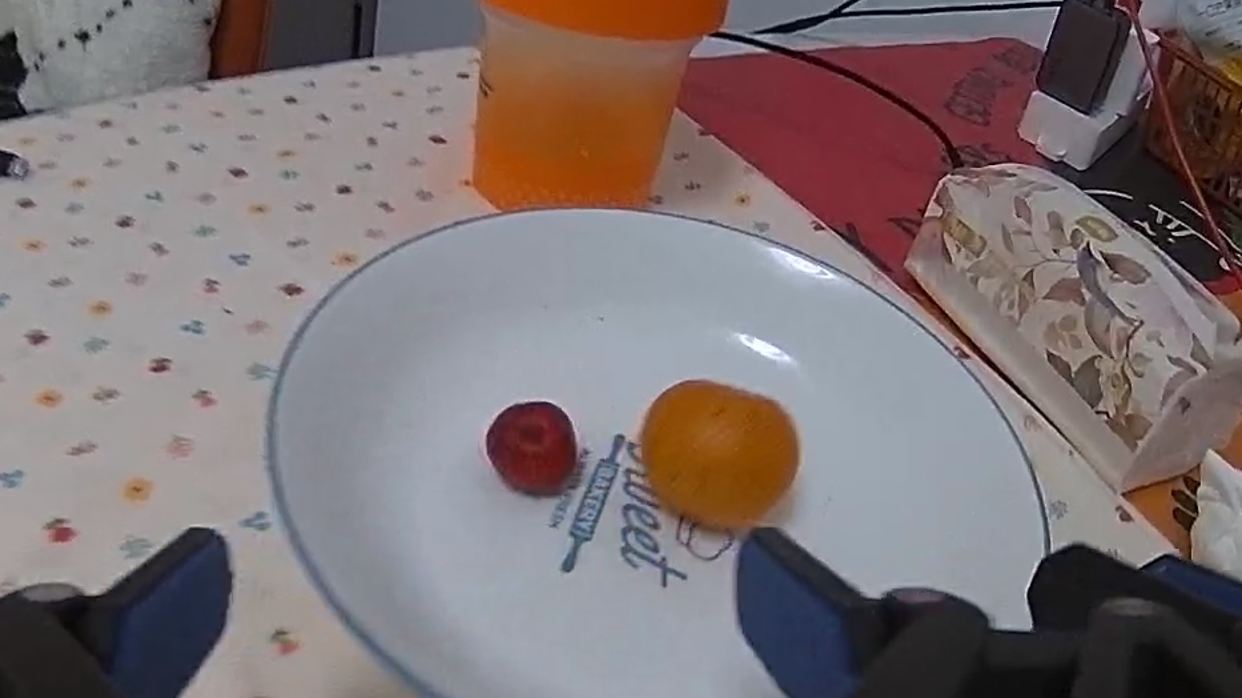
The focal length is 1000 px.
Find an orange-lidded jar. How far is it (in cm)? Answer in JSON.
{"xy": [587, 56], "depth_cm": 33.7}
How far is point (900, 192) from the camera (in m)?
0.444
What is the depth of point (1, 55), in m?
0.659
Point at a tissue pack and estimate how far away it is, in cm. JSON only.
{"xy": [1085, 312], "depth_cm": 29.8}
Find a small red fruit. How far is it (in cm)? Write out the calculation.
Position in the image: (530, 445)
Opposite edges: (527, 403), (537, 497)
Size in pixels = sqrt((537 - 527)^2 + (497 - 403)^2) = 95 px
Physical size: about 2.5 cm
Distance from the camera = focal length * physical size / size in pixels = 1000 * 2.5 / 95 = 26.3 cm
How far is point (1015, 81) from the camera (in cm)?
62.7
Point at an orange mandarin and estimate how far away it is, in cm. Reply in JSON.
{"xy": [720, 449], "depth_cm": 23.9}
